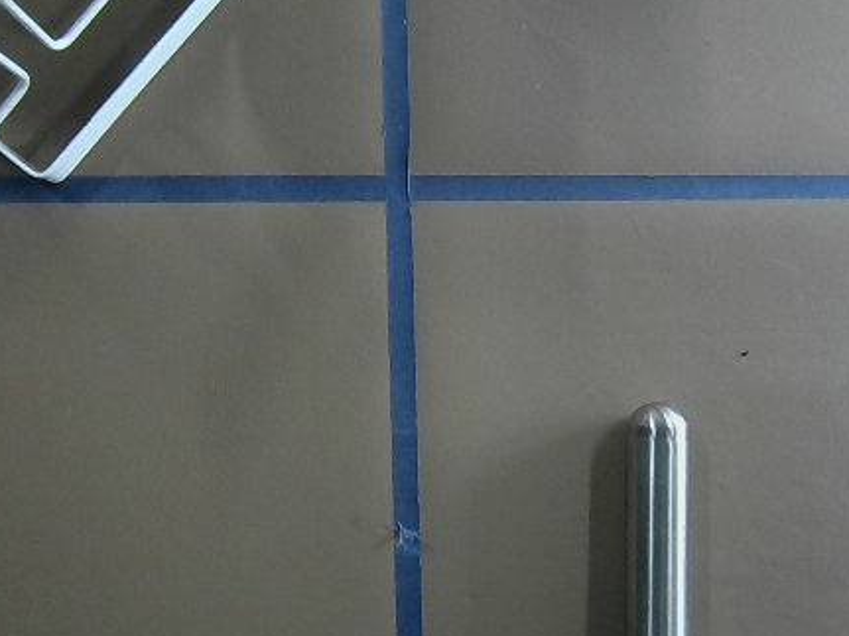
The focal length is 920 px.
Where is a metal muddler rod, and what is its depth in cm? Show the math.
Location: (658, 430)
Edges: (631, 604), (686, 604)
Span in the image = 686 − 631 = 55 px
True span ≈ 2.1 cm
Depth = focal length × true span / span in the image = 920 × 2.1 / 55 = 35.1 cm
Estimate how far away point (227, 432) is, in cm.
34.1
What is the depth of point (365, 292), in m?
0.348
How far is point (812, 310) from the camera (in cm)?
37.2
